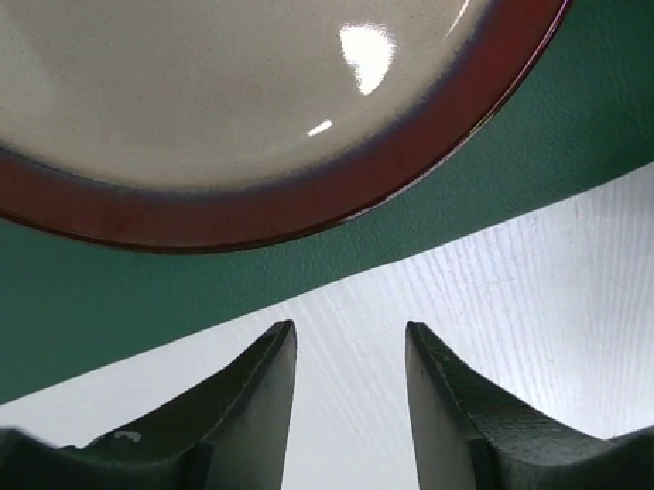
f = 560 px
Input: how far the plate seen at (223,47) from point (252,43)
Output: Straight line: 0.7 cm.
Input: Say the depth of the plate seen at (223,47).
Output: Estimated at 14.7 cm.
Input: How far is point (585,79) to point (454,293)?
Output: 9.6 cm
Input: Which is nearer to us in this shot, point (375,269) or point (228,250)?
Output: The nearer one is point (228,250).
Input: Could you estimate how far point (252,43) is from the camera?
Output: 14.7 cm, roughly.
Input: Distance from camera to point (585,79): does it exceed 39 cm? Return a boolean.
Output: false
